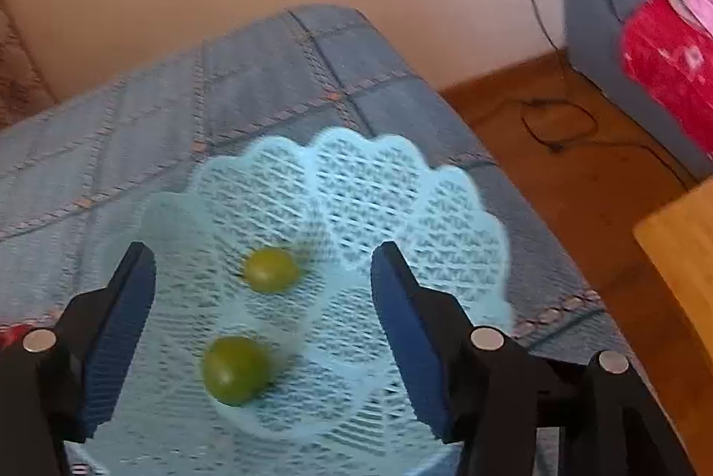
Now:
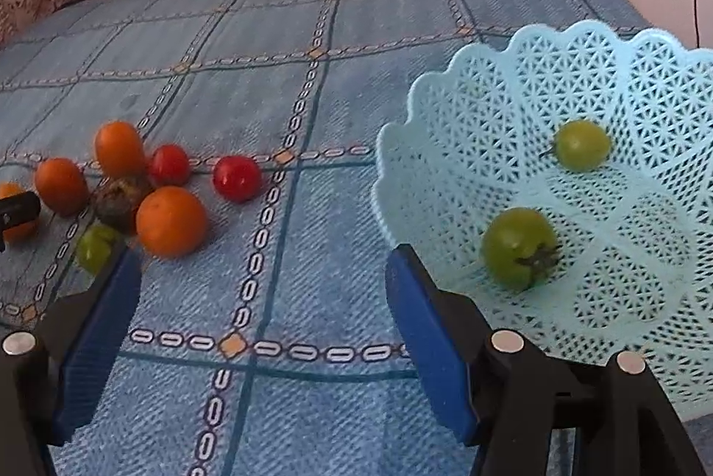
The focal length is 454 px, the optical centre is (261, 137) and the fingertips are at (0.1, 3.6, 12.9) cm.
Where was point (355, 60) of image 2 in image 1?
[112, 203]
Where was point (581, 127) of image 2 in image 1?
[265, 253]
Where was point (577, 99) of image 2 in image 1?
[269, 212]
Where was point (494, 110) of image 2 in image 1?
[186, 246]
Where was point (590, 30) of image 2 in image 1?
[268, 147]
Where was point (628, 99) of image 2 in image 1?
[321, 200]
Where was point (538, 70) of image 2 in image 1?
[226, 197]
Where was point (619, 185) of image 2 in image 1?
[314, 288]
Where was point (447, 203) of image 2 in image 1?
[146, 341]
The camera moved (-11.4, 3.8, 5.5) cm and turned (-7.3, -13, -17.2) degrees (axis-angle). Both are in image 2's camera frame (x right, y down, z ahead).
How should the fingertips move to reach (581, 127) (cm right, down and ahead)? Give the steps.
Match in image 1: (265, 253)
Lens distortion: too large to triangulate
Depth by eye ~ 17.7 cm
Right of the camera ~ 15.3 cm
Down from the camera ~ -0.5 cm
From the fingertips = (right, down, depth) - fingertips = (15.3, -0.5, 17.7) - (0.1, 3.6, 12.9) = (15.2, -4.1, 4.8) cm
Between the fingers? no
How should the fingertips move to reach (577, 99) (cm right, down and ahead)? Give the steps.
Match in image 1: (269, 212)
Lens distortion: too large to triangulate
Depth by eye ~ 19.3 cm
Right of the camera ~ 16.4 cm
Down from the camera ~ -2.0 cm
From the fingertips = (right, down, depth) - fingertips = (16.4, -2.0, 19.3) - (0.1, 3.6, 12.9) = (16.3, -5.6, 6.4) cm
Between the fingers? no
